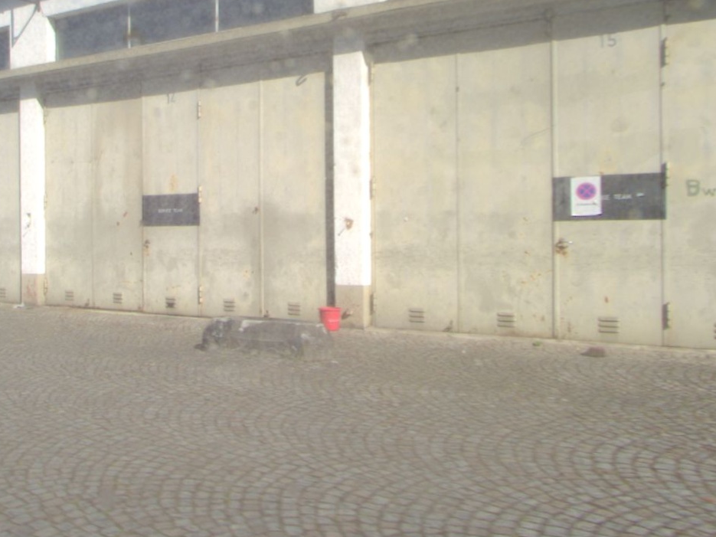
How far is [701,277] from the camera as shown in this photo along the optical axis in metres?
8.52

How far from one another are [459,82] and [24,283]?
799cm

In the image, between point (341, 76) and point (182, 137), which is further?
point (182, 137)

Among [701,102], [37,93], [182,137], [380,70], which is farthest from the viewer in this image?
[37,93]

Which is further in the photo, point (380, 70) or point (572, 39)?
point (380, 70)

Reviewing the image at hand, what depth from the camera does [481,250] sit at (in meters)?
9.38

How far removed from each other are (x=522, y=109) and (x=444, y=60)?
1.11m

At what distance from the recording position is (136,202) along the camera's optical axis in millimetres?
11440

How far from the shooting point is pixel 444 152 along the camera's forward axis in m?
9.50

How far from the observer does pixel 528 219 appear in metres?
9.13

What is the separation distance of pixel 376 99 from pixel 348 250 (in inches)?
74.5

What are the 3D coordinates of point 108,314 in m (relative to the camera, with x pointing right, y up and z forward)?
(-3.97, -0.72, 11.56)

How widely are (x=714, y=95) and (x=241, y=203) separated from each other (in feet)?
18.9

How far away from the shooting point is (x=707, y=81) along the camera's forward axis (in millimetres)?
8404

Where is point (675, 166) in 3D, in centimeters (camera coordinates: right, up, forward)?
(324, 104, 857)

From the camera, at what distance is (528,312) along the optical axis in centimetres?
917

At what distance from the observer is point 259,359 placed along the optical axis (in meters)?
7.71

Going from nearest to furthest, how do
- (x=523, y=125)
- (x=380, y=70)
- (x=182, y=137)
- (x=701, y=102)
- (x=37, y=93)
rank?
1. (x=701, y=102)
2. (x=523, y=125)
3. (x=380, y=70)
4. (x=182, y=137)
5. (x=37, y=93)

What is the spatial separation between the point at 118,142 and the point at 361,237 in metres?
4.50

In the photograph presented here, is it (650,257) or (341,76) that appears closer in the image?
(650,257)

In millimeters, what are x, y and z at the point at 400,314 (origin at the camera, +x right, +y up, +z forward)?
(500, -555, 9807)

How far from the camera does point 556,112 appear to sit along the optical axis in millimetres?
8949

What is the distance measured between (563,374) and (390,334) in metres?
2.68
